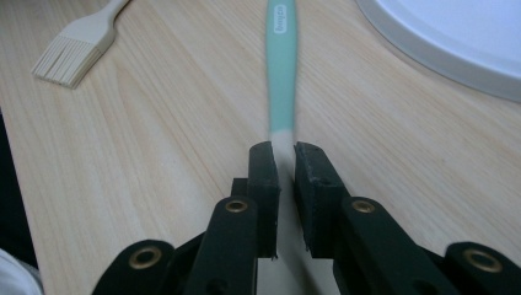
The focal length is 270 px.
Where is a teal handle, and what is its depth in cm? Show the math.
Pixel: (280, 14)
Edge pixels: (267, 66), (295, 66)
Size in the image = 295 - 267 = 28 px
Real size ~ 1.5 cm
Distance from the camera = focal length * real size / size in the image = 270 * 1.5 / 28 = 14.5 cm
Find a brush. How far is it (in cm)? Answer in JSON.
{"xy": [79, 46], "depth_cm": 16.0}
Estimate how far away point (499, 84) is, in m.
0.119
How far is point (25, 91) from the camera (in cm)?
15.7
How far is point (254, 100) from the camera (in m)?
0.137
